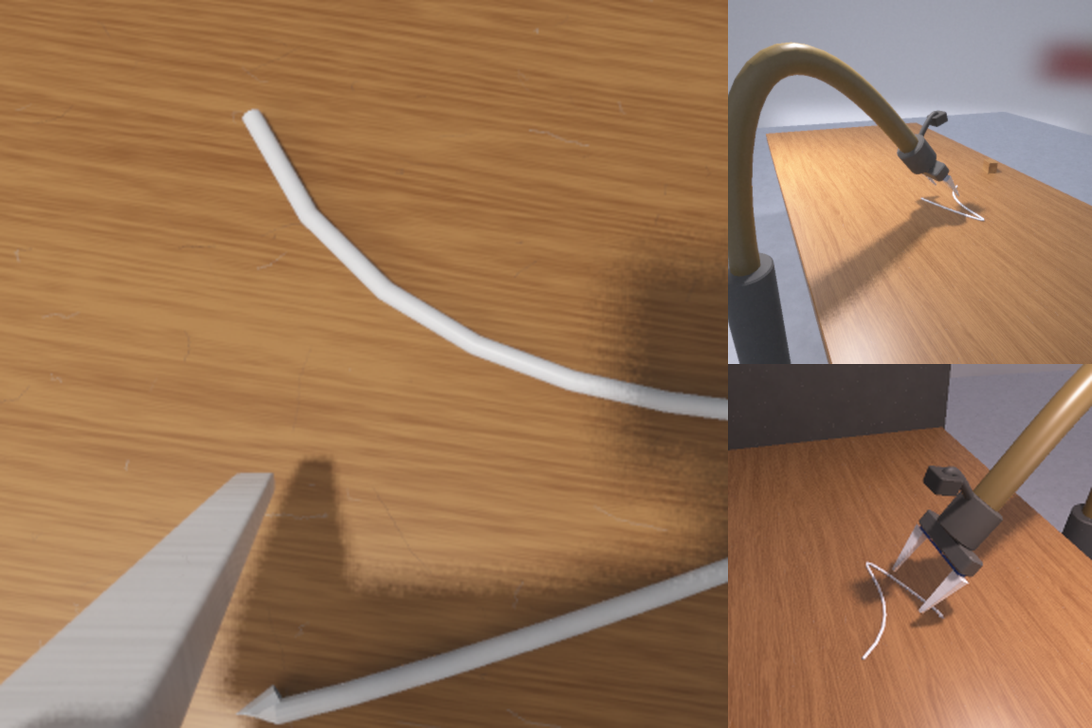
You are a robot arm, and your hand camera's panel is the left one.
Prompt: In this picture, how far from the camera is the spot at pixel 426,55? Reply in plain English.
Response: The spot at pixel 426,55 sits 25.5 centimeters from the camera.

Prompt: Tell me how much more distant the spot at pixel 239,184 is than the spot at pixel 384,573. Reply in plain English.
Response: The spot at pixel 239,184 is farther from the camera than the spot at pixel 384,573 by 3.3 centimeters.

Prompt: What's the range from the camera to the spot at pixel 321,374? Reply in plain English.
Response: The spot at pixel 321,374 is at a depth of 22.9 centimeters.

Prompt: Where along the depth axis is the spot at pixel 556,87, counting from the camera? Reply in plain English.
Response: The distance between the lens and the spot at pixel 556,87 is 25.0 centimeters.

